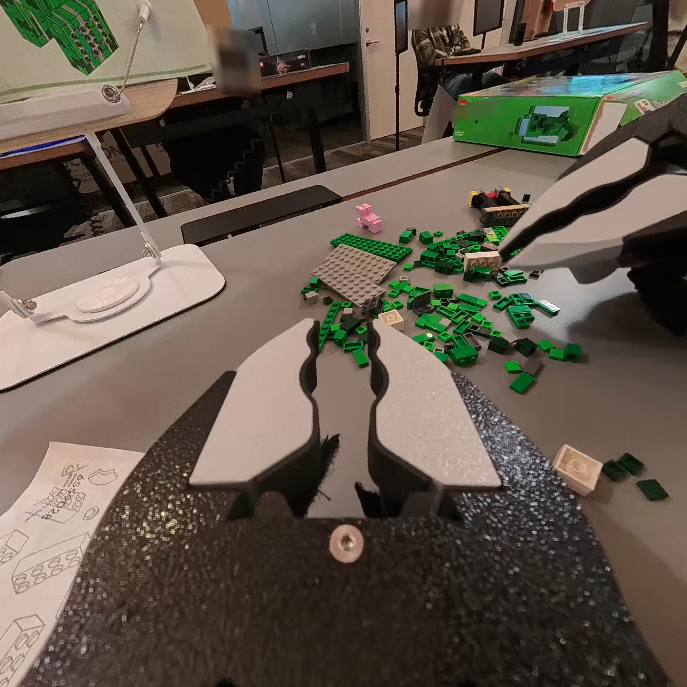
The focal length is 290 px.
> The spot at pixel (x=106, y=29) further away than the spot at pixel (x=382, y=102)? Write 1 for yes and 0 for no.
0
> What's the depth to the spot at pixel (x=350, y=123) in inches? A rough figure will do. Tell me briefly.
Approximately 151 in.
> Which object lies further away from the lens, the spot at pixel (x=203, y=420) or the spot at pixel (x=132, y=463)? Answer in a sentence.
The spot at pixel (x=132, y=463), it's more distant.
